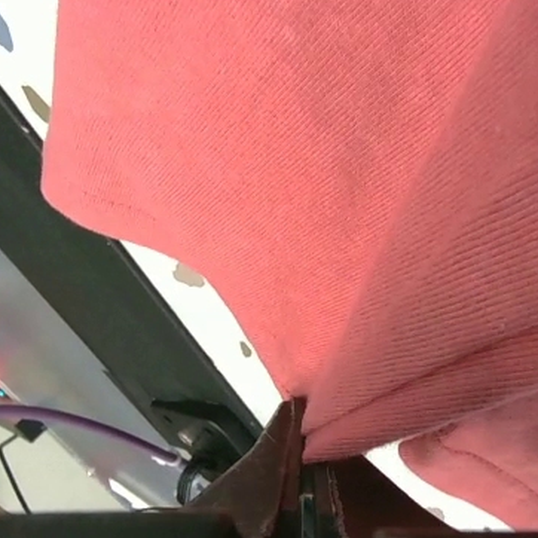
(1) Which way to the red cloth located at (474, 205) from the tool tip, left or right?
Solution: Right
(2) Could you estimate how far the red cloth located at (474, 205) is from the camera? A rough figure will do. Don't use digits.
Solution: Eight centimetres
